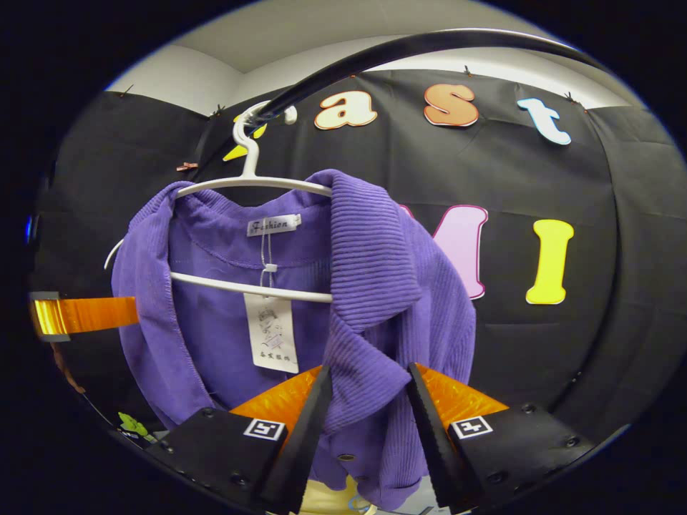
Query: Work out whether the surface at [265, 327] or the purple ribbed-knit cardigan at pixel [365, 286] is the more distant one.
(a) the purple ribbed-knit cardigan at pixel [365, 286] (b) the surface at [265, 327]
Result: (b) the surface at [265, 327]
